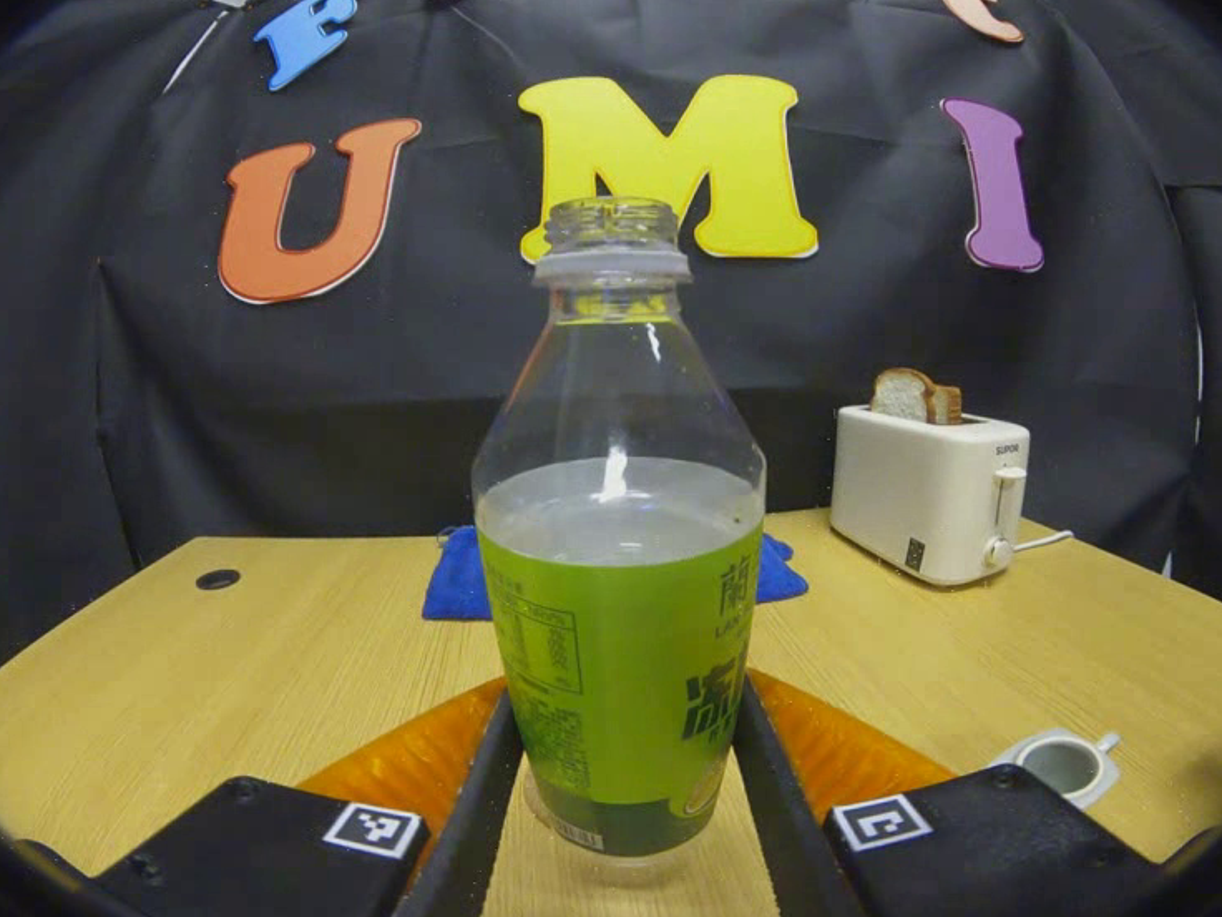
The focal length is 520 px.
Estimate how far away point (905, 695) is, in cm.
25.7
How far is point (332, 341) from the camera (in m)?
0.525
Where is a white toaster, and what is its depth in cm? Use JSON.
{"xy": [925, 477], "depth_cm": 38.1}
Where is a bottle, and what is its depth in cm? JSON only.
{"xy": [623, 465], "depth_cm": 8.4}
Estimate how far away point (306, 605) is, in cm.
39.1
